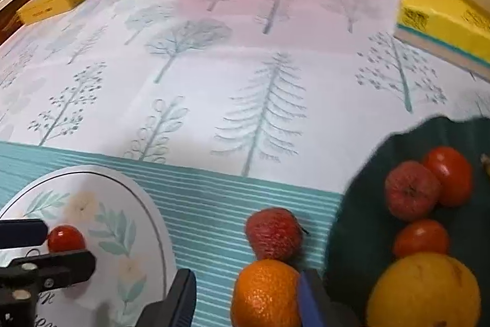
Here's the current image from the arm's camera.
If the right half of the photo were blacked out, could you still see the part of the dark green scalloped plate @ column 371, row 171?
No.
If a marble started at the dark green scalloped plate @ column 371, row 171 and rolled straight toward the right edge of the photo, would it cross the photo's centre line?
No.
